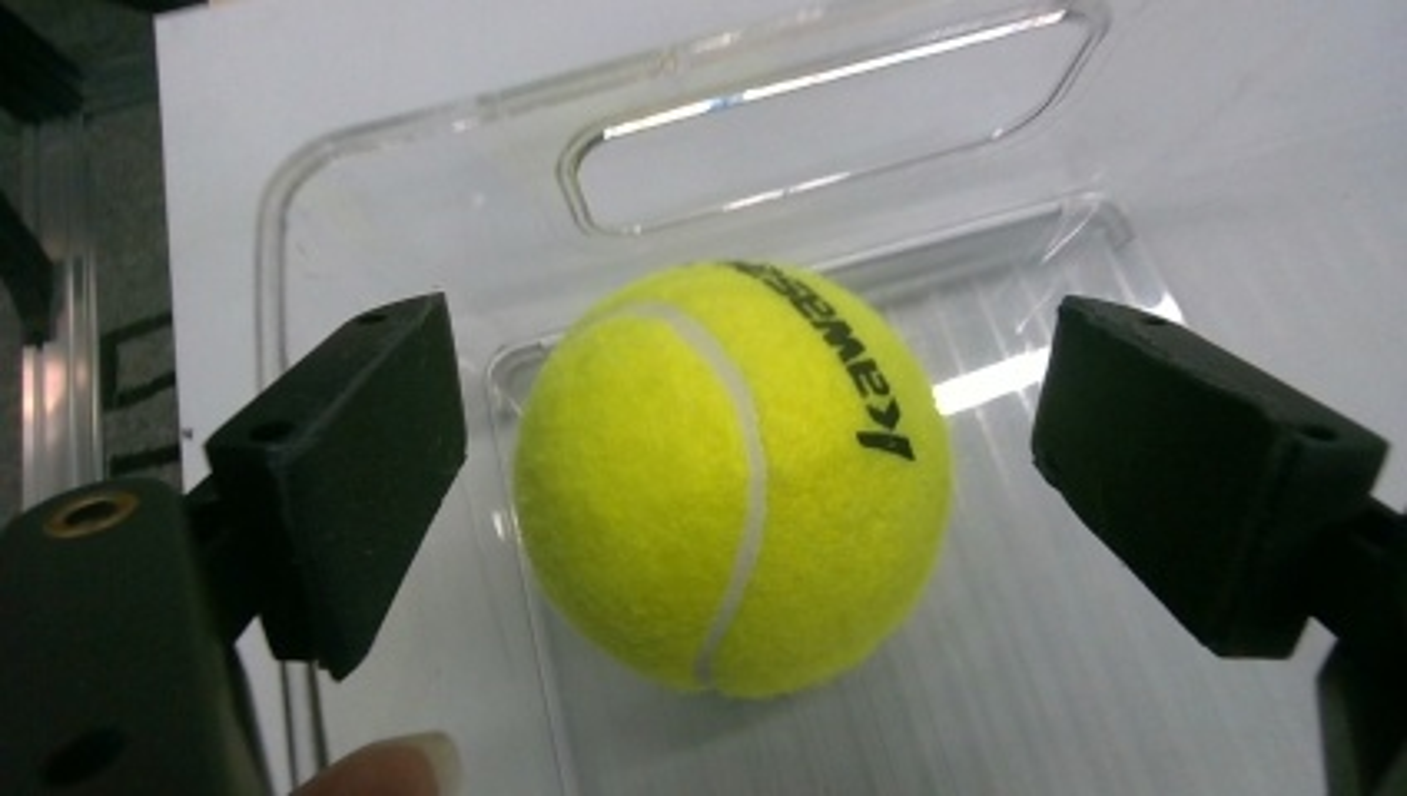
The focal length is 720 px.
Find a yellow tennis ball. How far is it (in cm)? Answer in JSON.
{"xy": [731, 475], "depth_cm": 8.3}
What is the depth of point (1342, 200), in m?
0.159
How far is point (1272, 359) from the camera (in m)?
0.149
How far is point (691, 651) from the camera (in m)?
0.091
